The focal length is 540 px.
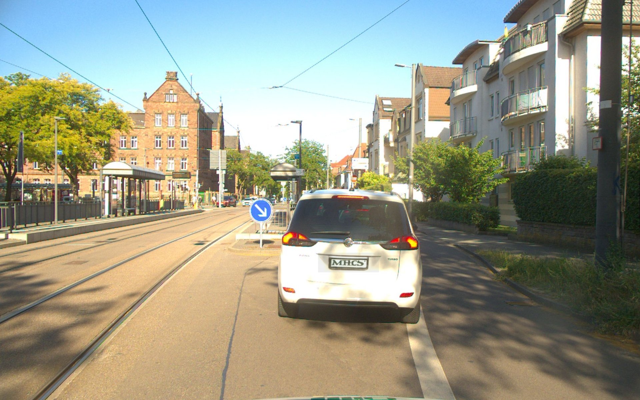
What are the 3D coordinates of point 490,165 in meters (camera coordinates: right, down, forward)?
(8.79, -1.56, 28.60)

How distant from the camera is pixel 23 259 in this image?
13.4 meters

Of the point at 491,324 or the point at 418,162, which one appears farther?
the point at 418,162

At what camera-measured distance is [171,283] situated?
31.7 feet

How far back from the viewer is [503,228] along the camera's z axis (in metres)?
25.4

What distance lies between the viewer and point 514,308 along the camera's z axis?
26.2 ft

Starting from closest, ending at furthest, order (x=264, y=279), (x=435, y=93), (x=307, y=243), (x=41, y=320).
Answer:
(x=307, y=243) < (x=41, y=320) < (x=264, y=279) < (x=435, y=93)

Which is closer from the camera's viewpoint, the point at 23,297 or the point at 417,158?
the point at 23,297

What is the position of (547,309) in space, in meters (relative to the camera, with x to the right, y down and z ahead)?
(3.27, 1.58, 7.92)

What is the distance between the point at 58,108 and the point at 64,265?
4589 cm

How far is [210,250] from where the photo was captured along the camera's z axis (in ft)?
50.6

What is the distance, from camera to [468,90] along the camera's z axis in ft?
118

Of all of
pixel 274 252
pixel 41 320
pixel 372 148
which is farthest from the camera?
pixel 372 148

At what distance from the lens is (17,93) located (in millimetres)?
53375

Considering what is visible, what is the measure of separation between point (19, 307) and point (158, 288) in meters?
2.16

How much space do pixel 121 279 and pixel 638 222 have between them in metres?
11.7

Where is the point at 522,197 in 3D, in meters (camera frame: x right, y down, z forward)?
(6.88, 0.03, 18.79)

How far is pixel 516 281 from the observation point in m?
10.2

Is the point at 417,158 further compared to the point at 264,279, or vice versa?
the point at 417,158

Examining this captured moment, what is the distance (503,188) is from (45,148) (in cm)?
4120

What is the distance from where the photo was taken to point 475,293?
363 inches

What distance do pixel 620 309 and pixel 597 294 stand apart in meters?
1.38

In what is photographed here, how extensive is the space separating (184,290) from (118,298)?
1.04m
